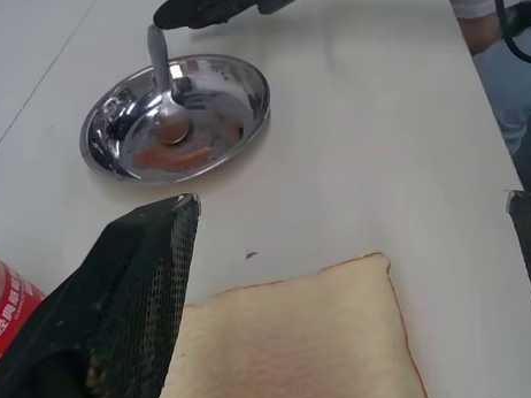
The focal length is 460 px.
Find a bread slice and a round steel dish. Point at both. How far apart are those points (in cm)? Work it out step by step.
Bread slice: pixel (302, 359), depth ≈ 21.7 cm
Round steel dish: pixel (221, 90), depth ≈ 36.3 cm
Gap in the image plane ≈ 16.9 cm
Depth gap = 36.3 − 21.7 = 14.6 cm
Distance = √(gap in the image plane² + depth gap²) = √(16.9² + 14.6²) = 22.3 cm
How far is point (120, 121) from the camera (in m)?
0.346
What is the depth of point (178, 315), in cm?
8.7
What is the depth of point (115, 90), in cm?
35.4
